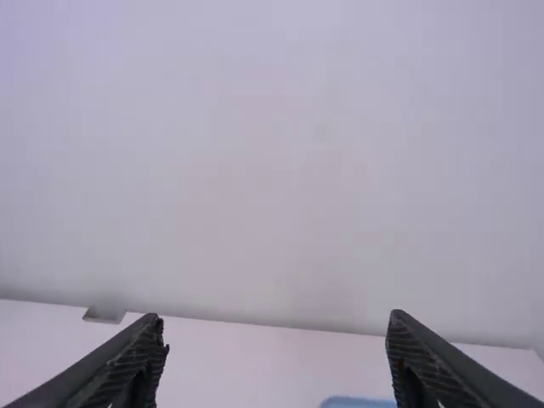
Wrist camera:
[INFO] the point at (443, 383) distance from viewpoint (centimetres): 6.4
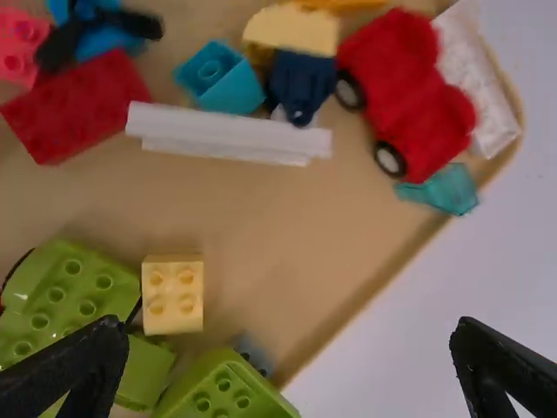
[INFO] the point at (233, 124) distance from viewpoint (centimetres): 16.4
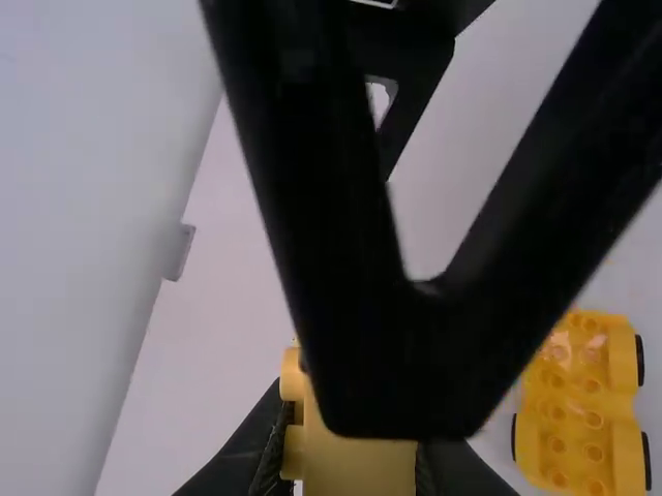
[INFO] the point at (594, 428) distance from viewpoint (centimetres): 20.3
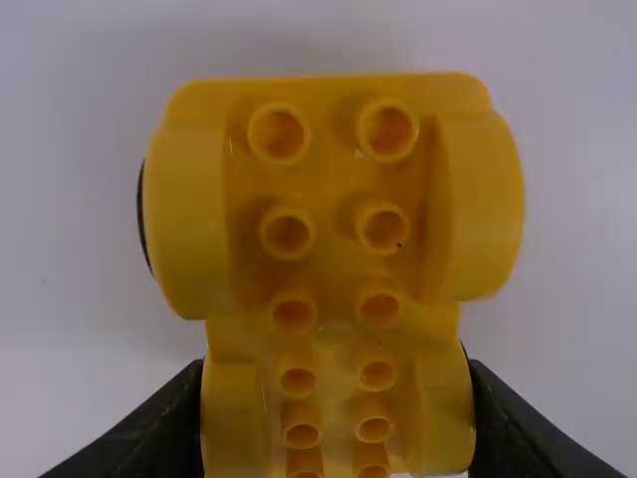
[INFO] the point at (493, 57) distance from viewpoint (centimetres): 9.4
